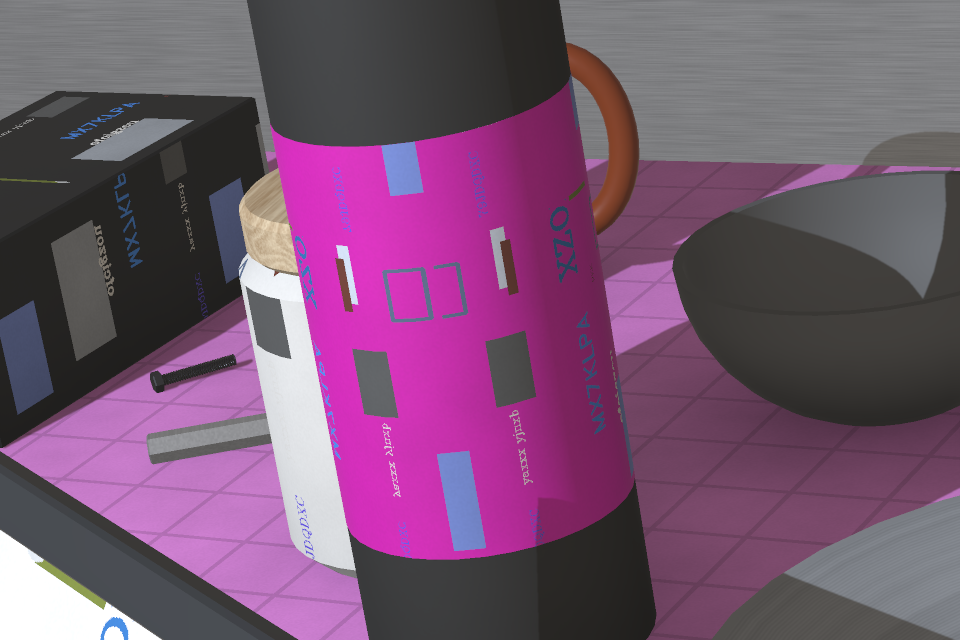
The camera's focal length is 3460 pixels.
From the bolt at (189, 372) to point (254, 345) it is 17.3 centimetres.
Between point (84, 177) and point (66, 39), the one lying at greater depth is point (66, 39).
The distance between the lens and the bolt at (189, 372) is 112.7 centimetres.
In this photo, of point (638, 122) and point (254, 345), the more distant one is point (638, 122).
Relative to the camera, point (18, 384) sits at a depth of 110.5 centimetres.
